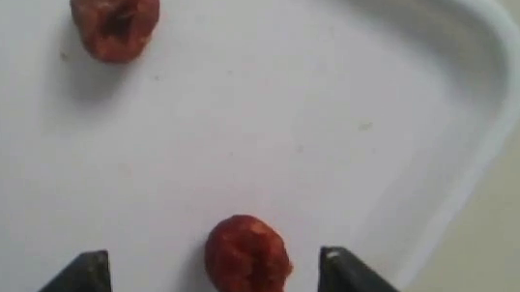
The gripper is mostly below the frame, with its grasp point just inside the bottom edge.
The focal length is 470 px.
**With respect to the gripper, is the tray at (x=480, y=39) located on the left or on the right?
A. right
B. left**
A.

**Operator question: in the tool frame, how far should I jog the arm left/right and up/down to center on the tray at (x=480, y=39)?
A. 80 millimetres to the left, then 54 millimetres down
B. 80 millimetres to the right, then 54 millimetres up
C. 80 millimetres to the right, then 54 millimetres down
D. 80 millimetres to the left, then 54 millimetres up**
B.

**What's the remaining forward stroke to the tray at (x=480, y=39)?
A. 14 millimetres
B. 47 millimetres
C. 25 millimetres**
B.

